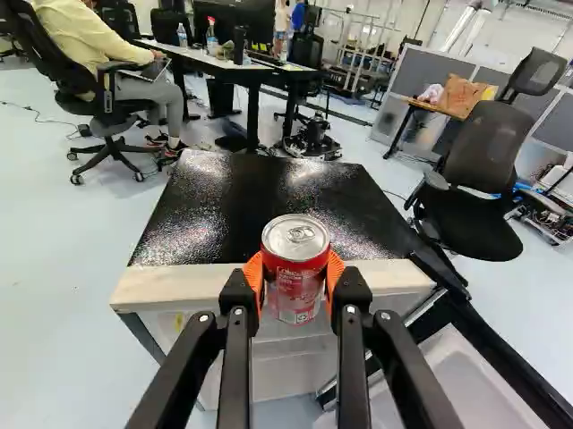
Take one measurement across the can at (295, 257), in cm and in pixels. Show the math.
Actual span ~ 10.9 cm
Edges: (295, 214), (295, 324)
Span in pixels = 324 - 214 = 110 px
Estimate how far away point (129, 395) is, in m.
0.73
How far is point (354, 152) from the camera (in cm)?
289.3
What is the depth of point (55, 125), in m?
2.08
